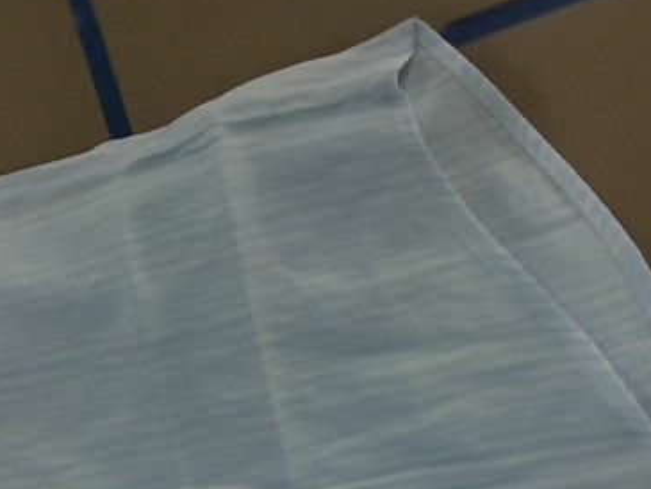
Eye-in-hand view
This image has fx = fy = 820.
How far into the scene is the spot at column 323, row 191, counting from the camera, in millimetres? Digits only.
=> 310
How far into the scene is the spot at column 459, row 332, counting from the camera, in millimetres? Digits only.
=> 303
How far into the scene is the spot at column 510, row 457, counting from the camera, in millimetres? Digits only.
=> 300
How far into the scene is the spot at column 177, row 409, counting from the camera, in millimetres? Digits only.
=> 324
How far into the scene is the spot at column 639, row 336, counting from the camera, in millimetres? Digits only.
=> 292
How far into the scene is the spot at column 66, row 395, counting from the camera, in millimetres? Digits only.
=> 332
